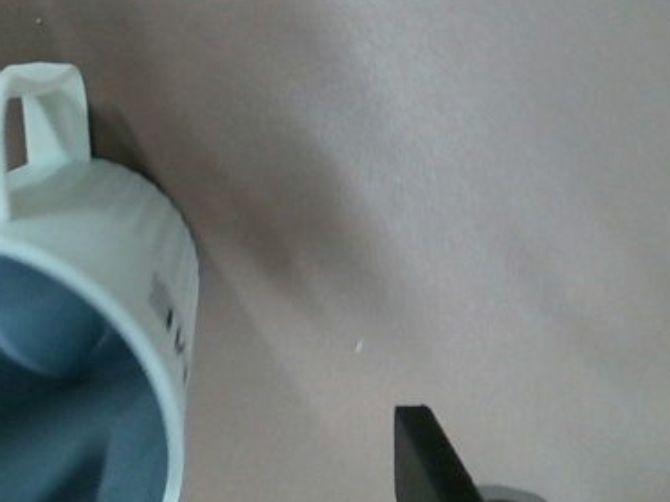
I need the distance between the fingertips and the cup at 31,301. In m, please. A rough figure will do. about 0.07 m
